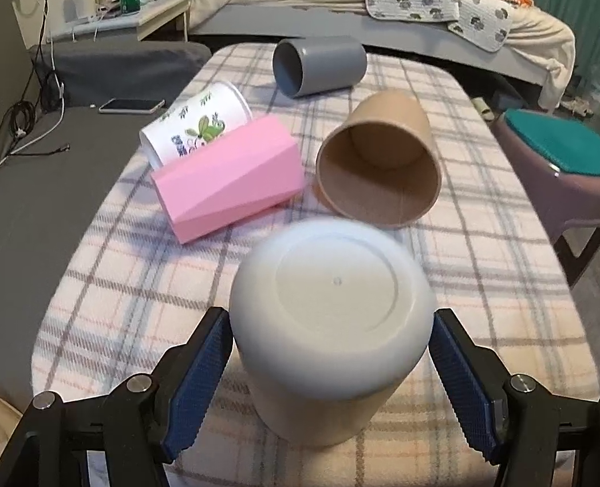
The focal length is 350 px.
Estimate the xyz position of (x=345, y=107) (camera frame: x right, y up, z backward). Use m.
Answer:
(0.051, 0.157, -0.386)

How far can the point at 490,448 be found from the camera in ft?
0.198

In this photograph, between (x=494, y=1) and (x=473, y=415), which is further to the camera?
(x=494, y=1)

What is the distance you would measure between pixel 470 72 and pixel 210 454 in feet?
6.585

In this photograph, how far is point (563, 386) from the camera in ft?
0.570

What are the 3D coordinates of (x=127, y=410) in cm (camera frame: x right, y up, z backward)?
(-4.0, -3.8, -6.7)

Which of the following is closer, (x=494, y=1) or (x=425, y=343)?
(x=425, y=343)

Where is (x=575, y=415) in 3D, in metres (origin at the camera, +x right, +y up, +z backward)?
(0.066, -0.044, -0.059)

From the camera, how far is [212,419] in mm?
166

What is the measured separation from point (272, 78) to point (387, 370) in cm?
42.6

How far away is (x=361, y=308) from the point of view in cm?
10.1

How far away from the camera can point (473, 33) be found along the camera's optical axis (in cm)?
115.6

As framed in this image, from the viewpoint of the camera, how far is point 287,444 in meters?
0.160

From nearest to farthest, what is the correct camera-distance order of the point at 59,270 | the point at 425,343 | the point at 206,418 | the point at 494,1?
the point at 425,343 → the point at 206,418 → the point at 59,270 → the point at 494,1

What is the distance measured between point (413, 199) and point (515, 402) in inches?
8.28

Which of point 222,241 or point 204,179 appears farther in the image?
point 222,241

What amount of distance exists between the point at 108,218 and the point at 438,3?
145.0 centimetres

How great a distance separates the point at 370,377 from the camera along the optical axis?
0.090 metres

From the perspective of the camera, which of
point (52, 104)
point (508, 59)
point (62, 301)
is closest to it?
point (62, 301)

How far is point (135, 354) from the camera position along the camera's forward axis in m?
0.185

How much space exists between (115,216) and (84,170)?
44.7 cm

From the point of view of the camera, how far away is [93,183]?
56.5 centimetres

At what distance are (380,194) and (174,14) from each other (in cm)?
121.0
